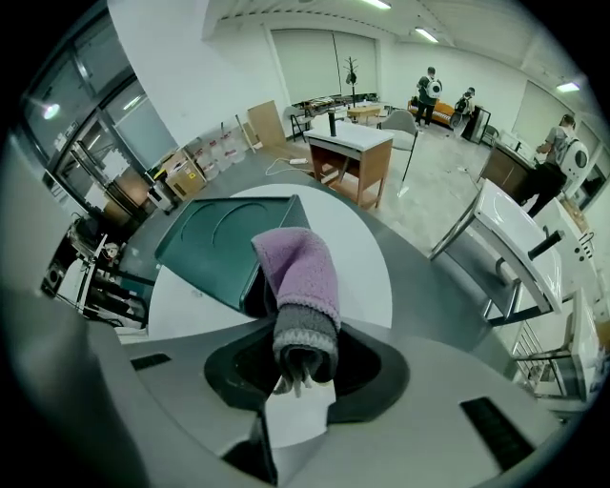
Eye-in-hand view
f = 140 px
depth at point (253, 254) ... 0.144 meters
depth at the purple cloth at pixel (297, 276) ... 0.089 meters
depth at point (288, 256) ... 0.109 meters
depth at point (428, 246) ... 1.099 meters
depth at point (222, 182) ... 1.906 meters
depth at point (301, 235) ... 0.117 meters
